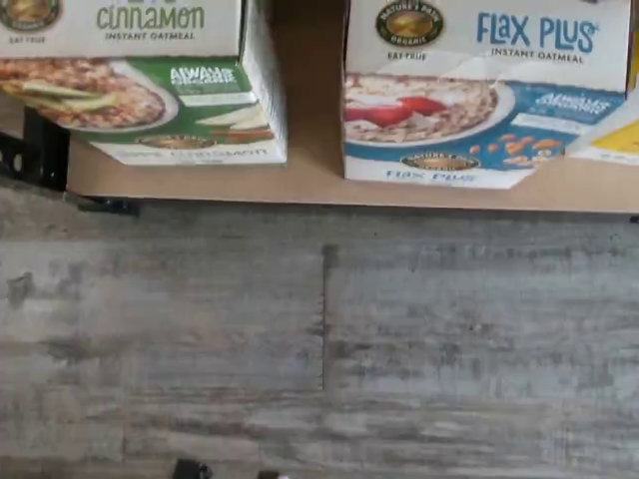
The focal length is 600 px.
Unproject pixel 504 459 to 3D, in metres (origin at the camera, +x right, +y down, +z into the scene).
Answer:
(0.155, 0.183, 0.531)

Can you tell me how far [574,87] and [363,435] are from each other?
1.218 ft

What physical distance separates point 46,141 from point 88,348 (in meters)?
0.205

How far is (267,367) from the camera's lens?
0.544 meters

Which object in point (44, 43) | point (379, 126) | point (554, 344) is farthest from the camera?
point (554, 344)

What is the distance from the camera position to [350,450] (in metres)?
0.538

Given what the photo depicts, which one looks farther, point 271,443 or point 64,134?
point 271,443

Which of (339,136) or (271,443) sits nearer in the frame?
(339,136)

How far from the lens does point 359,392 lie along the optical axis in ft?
1.768

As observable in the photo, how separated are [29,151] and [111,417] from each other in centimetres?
25.4

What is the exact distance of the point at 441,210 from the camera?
541mm

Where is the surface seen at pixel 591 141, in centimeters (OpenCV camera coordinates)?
(17.9, -7.4, 41.2)

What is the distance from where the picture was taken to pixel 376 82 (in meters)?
0.265

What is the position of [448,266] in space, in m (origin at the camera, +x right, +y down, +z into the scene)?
(0.108, 0.015, 0.540)

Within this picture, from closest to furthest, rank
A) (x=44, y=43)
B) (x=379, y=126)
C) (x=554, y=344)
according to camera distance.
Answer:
(x=44, y=43), (x=379, y=126), (x=554, y=344)

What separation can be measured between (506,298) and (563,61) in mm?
309

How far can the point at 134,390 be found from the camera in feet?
1.807

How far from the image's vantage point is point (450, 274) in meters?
0.540

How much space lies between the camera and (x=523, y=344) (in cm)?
53.4

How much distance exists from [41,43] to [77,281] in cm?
32.9

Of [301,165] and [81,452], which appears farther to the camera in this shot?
[81,452]

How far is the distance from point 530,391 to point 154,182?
36.6 centimetres

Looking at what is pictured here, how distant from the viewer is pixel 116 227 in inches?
21.92
